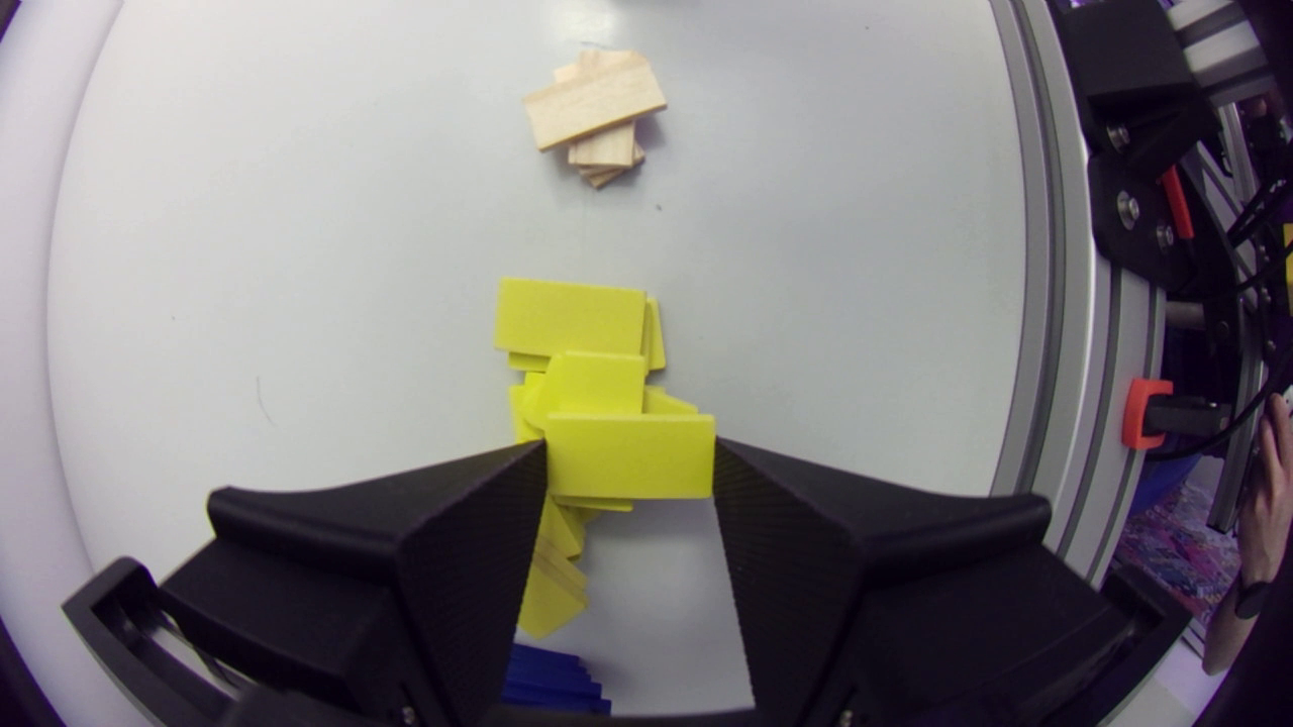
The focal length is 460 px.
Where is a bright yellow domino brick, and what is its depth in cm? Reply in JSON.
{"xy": [559, 316], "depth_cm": 12.6}
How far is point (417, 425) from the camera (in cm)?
14.8
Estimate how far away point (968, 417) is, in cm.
13.5
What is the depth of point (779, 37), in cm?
13.3
